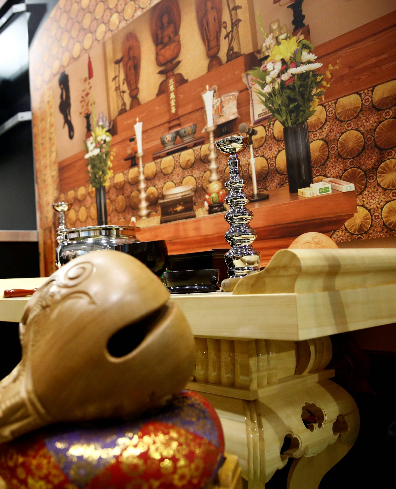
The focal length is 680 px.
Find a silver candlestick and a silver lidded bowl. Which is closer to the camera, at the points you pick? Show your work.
Silver candlestick: pixel (238, 214), depth: about 133.3 cm
Silver lidded bowl: pixel (91, 240), depth: about 155.3 cm
Depths: 133.3 < 155.3
Closer to the camera: silver candlestick
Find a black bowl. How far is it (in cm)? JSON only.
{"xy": [192, 281], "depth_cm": 131.2}
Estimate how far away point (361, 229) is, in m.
1.56
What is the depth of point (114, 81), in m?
2.31
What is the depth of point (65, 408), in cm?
88.8
